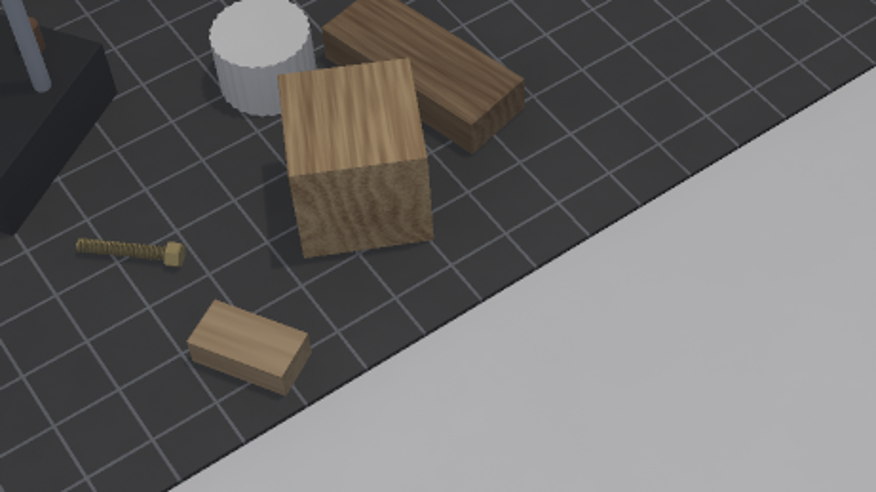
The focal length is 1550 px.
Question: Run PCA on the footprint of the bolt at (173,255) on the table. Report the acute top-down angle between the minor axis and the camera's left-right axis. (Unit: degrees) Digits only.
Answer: 77

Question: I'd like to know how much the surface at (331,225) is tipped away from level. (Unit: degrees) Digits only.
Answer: 90

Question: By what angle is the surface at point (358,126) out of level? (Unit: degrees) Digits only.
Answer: 0

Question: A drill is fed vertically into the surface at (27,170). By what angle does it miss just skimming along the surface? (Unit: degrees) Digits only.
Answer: 0

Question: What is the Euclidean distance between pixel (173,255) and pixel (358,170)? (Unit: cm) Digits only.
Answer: 9

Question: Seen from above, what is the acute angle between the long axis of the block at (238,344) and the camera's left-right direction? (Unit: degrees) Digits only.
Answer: 25

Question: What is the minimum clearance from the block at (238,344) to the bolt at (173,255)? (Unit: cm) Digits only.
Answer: 3

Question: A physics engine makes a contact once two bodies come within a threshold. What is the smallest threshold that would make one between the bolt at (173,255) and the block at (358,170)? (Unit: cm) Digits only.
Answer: 5

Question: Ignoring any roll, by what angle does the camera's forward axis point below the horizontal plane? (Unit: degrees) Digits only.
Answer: 53

